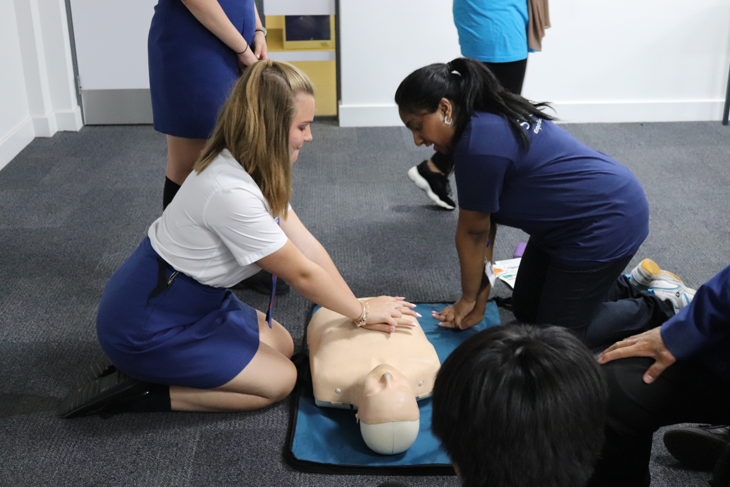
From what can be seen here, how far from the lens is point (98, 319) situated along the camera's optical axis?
1.58 metres

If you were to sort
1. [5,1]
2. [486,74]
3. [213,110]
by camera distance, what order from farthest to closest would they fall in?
[5,1] > [213,110] > [486,74]

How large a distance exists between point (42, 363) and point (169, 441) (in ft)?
1.73

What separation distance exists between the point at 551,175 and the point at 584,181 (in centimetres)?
9

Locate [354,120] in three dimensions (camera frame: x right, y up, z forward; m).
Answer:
(-0.06, 0.75, 3.92)

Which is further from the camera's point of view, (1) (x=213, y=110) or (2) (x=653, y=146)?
(2) (x=653, y=146)

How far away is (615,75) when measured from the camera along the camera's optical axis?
3869mm

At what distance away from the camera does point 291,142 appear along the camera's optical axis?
1453 mm

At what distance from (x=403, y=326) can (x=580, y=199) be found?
0.57 m

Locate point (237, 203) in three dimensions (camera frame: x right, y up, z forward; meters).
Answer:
(-0.28, 0.09, 1.40)

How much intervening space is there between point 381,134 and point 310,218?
48.3 inches

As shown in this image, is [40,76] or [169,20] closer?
[169,20]

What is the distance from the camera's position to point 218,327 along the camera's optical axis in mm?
1633

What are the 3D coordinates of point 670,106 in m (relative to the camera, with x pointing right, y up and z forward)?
(1.86, 0.84, 3.93)

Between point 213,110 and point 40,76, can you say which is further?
point 40,76

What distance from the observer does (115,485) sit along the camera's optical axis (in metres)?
1.44

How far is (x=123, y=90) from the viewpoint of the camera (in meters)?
3.80

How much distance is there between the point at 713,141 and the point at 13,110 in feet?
12.5

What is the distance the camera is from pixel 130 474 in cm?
147

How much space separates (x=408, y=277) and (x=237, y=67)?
92 centimetres

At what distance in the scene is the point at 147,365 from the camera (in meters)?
1.55

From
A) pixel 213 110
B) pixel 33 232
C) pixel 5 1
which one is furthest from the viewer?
pixel 5 1

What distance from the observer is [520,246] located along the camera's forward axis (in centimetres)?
244
